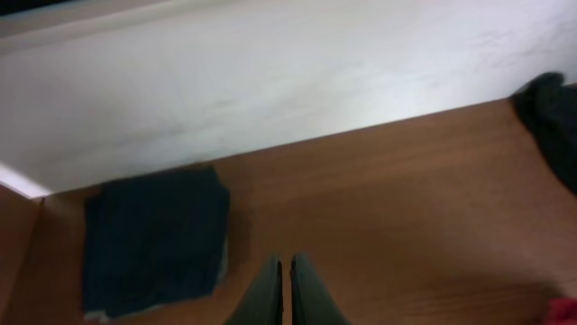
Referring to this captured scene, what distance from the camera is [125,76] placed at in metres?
0.50

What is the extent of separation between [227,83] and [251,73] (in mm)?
48

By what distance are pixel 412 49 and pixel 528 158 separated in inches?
13.98

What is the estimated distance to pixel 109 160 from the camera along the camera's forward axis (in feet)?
2.17

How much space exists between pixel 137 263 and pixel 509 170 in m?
0.77

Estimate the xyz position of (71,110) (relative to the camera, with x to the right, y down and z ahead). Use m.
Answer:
(-0.402, -0.098, 0.536)

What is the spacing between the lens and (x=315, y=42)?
0.51 m

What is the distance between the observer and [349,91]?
61.5 cm

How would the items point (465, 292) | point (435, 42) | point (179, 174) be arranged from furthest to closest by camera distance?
1. point (179, 174)
2. point (435, 42)
3. point (465, 292)

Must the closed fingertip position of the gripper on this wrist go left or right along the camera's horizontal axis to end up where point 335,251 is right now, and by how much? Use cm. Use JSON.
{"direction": "right", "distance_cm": 9.1}

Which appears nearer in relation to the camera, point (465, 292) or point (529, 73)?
point (465, 292)

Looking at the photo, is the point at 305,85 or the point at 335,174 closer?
the point at 305,85

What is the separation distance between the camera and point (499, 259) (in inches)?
20.46

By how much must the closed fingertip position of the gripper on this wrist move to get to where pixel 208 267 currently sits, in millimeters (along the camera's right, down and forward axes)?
(-139, 148, 414)

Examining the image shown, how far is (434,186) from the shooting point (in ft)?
2.01

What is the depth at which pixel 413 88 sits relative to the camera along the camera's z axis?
63.7cm

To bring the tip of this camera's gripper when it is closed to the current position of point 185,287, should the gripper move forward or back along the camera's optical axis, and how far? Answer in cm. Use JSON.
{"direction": "forward", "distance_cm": 39.6}

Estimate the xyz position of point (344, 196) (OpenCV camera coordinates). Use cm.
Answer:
(11.9, 7.0, 62.7)

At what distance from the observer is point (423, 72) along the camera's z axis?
23.81 inches

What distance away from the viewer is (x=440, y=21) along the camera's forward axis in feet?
1.68

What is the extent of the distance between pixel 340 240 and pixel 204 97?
0.38 meters

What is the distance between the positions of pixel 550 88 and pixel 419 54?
0.35 meters

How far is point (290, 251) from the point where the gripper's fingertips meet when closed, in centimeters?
49.9

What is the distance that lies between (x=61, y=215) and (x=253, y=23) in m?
0.64

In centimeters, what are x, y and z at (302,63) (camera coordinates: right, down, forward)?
(2.5, -18.3, 53.8)

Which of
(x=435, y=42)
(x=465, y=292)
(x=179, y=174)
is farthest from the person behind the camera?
(x=179, y=174)

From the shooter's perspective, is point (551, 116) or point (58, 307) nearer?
point (58, 307)
